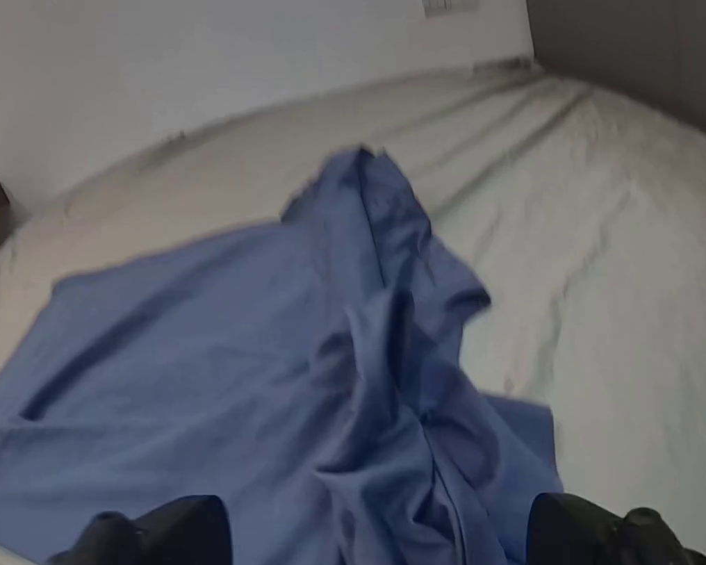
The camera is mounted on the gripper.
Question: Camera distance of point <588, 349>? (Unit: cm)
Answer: ~21.4 cm

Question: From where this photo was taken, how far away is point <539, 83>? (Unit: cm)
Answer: ~78.8 cm

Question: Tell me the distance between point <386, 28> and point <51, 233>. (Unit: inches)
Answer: ~45.3 in

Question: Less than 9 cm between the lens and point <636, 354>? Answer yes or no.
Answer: No

